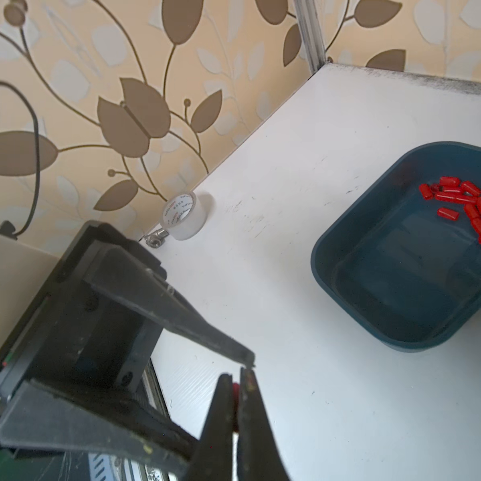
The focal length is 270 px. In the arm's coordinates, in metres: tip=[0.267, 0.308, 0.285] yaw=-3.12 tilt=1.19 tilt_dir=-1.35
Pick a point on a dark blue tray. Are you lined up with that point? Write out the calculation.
Dark blue tray: at (400, 264)
Spot straight below the gripper: (348, 442)
Offset right in the picture ≈ 0.110 m
Offset up in the picture ≈ 0.177 m
Picture right, in the arm's axes = (cos(yaw), sin(yaw)) = (cos(-3.12), sin(-3.12)) = (-1.000, -0.022)
Picture up, in the arm's axes = (-sin(yaw), cos(yaw)) = (0.022, -1.000)
Move = offset right × picture right + offset up × picture up = 0.110 × (-1.000, -0.022) + 0.177 × (0.022, -1.000) = (-0.106, -0.179) m
New position = tip + move = (0.267, 0.308) + (-0.106, -0.179) = (0.161, 0.129) m
Distance to move = √((-0.106)² + (-0.179)²) = 0.208 m
Lined up (within 0.02 m)? 0.208 ≥ 0.02, so no
